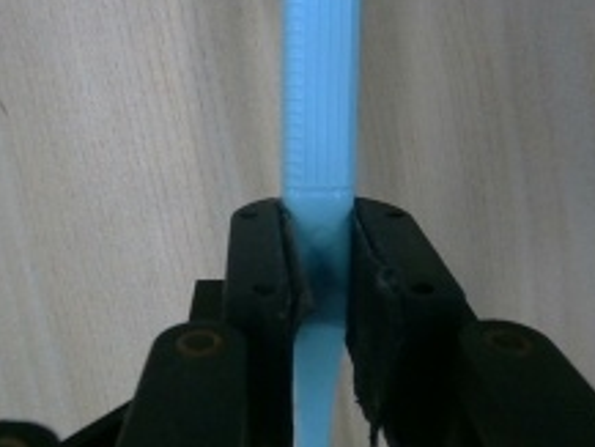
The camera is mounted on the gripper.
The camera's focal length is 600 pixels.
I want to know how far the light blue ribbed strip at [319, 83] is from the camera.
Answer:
0.085 metres
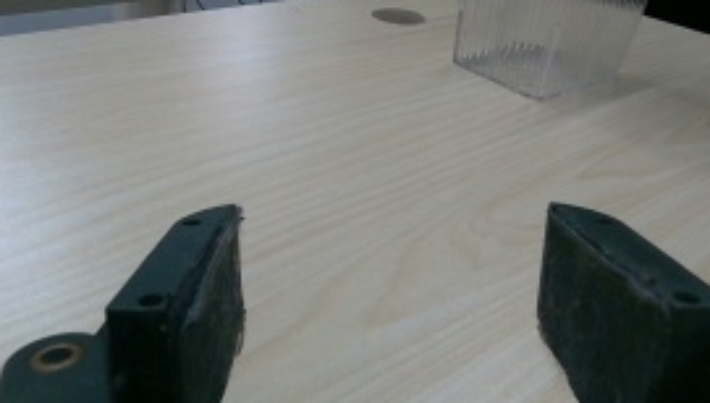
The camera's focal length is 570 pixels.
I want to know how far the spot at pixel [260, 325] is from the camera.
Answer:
0.191 metres
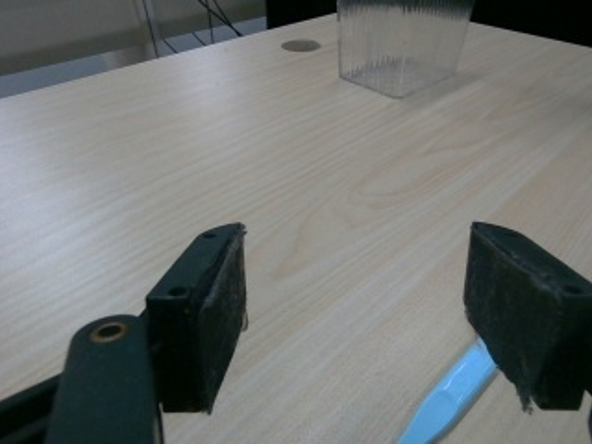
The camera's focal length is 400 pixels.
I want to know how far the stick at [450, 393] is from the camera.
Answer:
0.153 metres
